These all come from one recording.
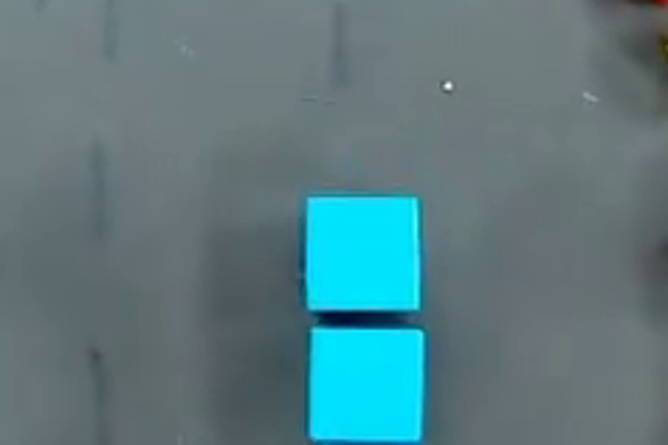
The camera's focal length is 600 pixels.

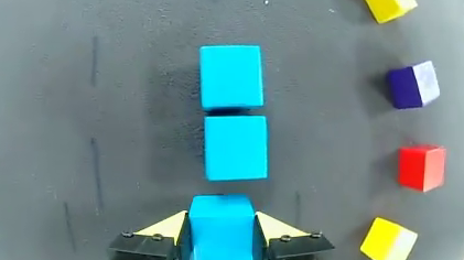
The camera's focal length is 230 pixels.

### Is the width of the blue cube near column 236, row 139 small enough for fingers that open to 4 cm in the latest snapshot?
yep

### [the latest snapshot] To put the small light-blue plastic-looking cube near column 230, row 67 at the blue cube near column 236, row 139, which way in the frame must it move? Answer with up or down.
down

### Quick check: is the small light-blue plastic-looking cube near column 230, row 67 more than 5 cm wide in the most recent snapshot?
nope

